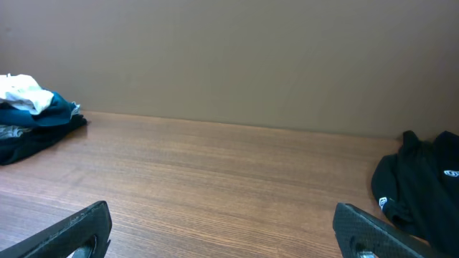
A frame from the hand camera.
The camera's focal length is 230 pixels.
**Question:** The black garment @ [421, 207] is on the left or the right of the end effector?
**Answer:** right

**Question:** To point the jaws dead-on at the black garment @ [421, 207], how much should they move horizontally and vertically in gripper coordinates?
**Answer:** right 28.3 cm, down 17.5 cm

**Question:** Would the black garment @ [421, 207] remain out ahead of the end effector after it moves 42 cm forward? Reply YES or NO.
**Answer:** NO

